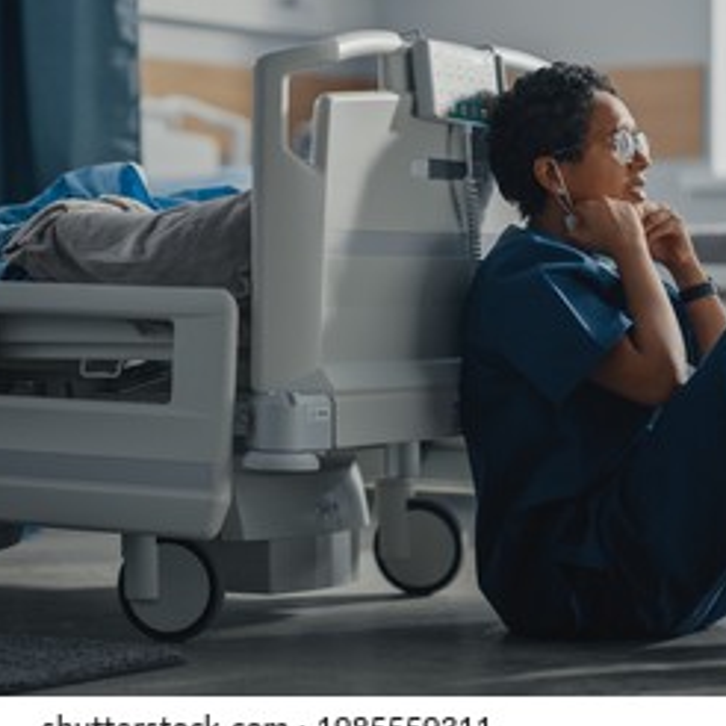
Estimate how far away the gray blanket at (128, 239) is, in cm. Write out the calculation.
Edges: (7, 247), (252, 245)
Real span ~ 29.0 cm
Span in the image = sqrt((252 - 7)**2 + (247 - 245)**2) = 245 px
Focal length ~ 4310 px
Depth = focal length * real span / span in the image = 4310 * 29.0 / 245 = 510.2 cm
